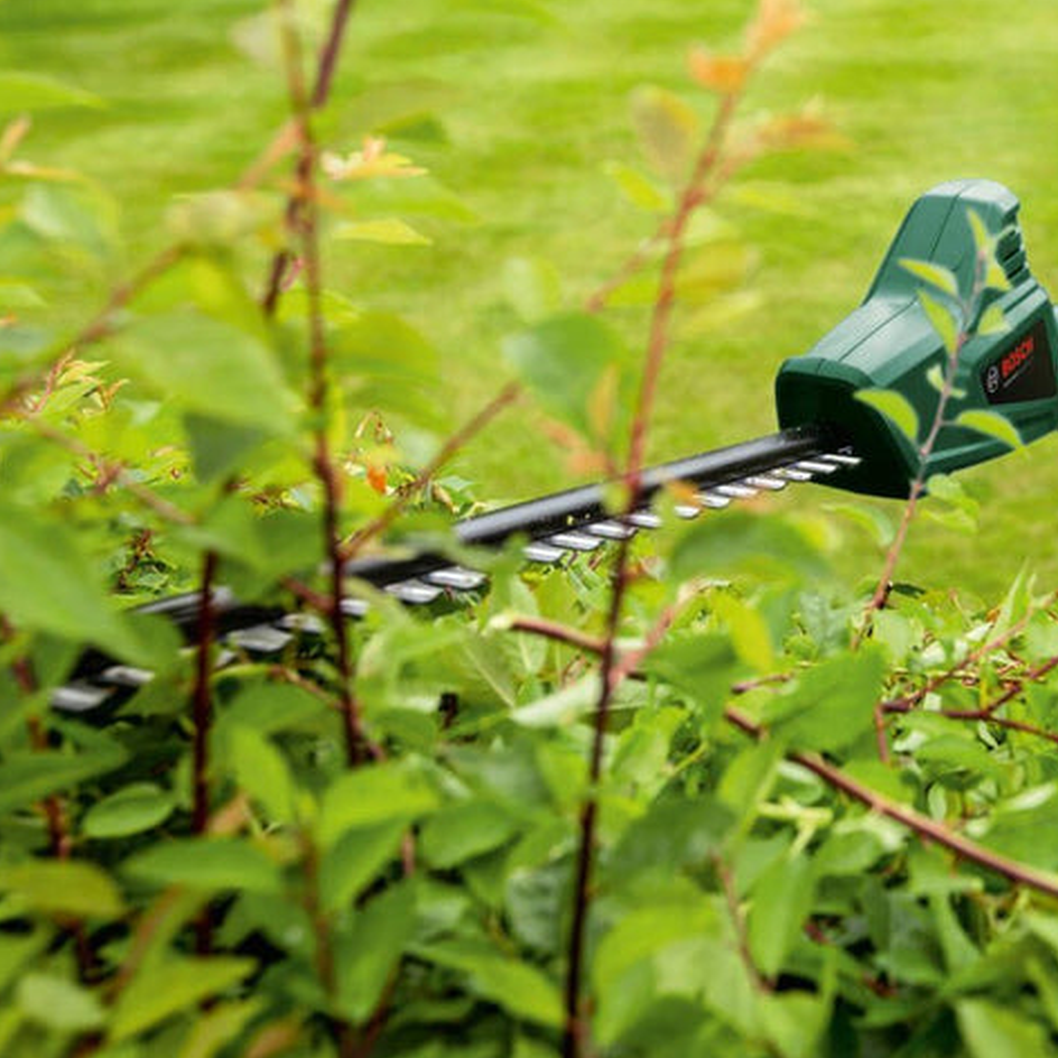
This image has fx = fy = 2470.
Compute the depth of the hedge trimmer in camera coordinates. [metres] Format: JSON
=> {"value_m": 1.72}
Compute the depth of the green trimmer housing in camera coordinates. [metres] Format: JSON
=> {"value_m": 1.71}
Give an estimate of the distance between the green trimmer housing at (924,357) and the hedge trimmer at (834,433). [metres] Format: JSON
=> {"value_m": 0.08}
